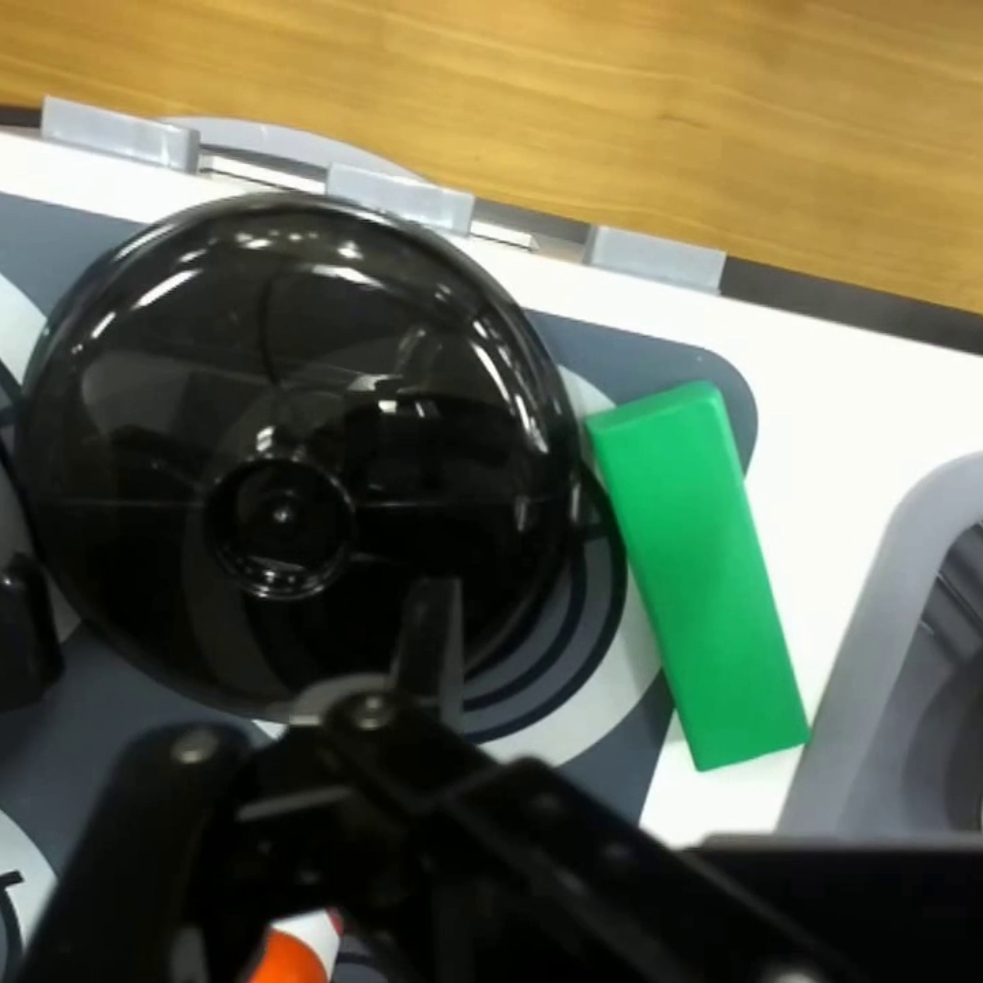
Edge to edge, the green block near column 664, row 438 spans three centimetres.
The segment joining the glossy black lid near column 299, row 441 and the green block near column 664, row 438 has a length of eight centimetres.
